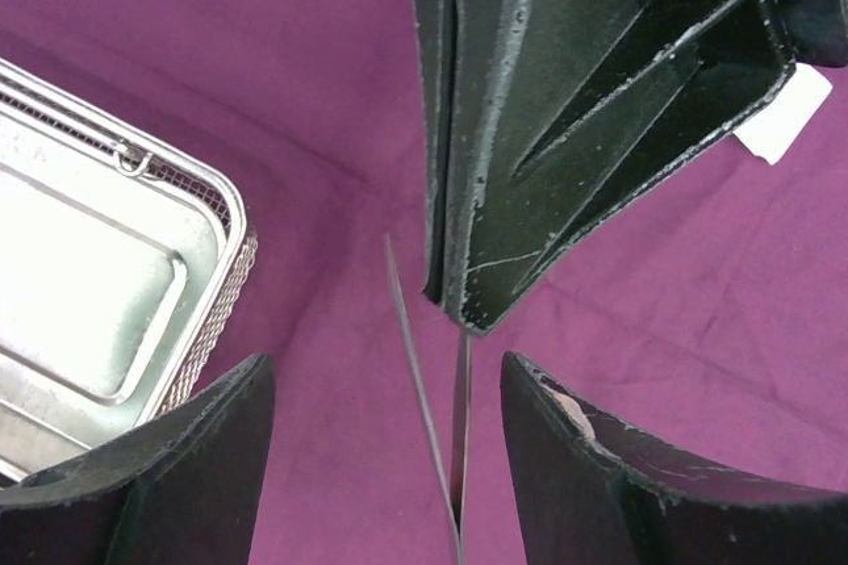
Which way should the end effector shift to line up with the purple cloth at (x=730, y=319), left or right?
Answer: Right.
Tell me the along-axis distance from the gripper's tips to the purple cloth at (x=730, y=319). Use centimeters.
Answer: Approximately 10.0 cm.
